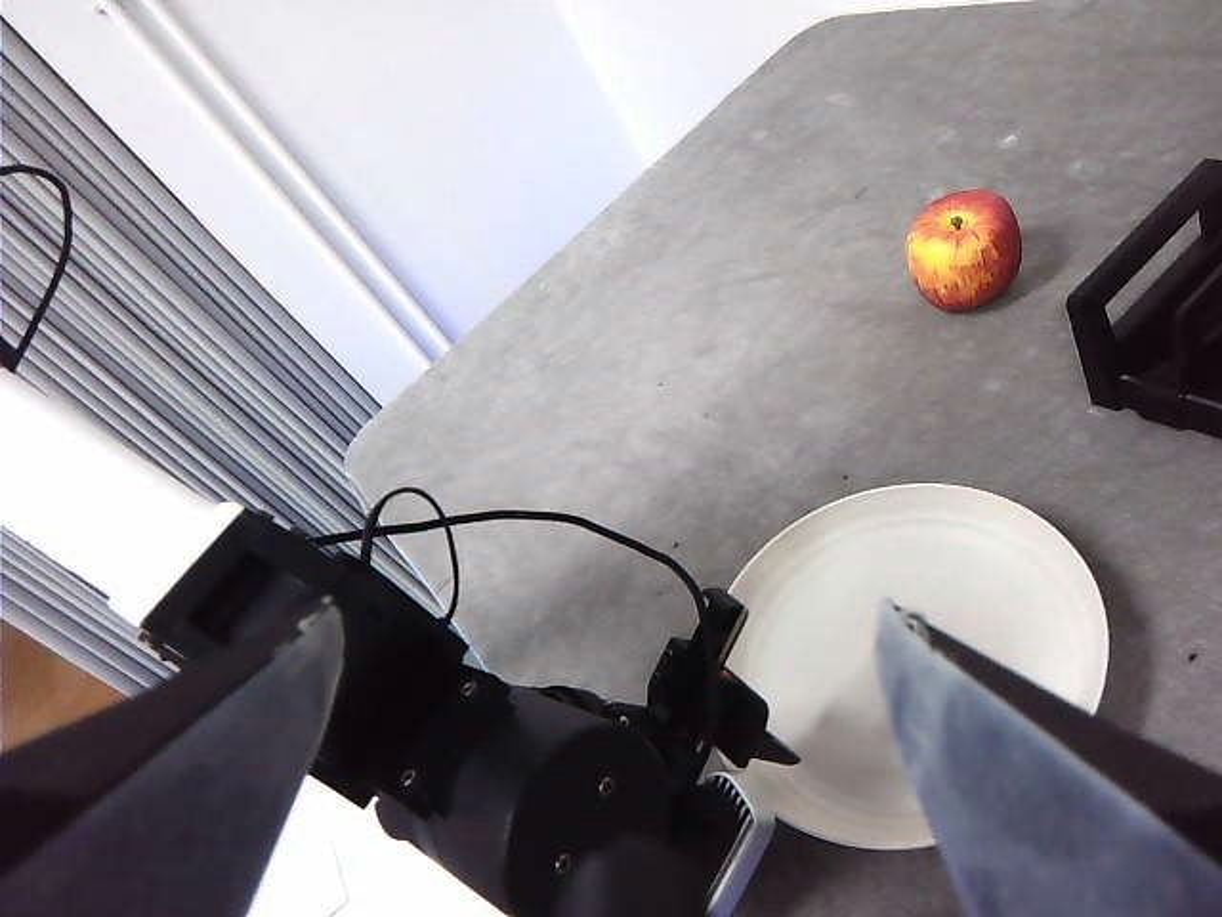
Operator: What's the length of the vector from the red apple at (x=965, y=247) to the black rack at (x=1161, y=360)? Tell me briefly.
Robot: ~132 mm
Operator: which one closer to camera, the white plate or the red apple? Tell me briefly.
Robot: That would be the white plate.
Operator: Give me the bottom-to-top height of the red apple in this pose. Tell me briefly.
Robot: Its top is 65 mm up.
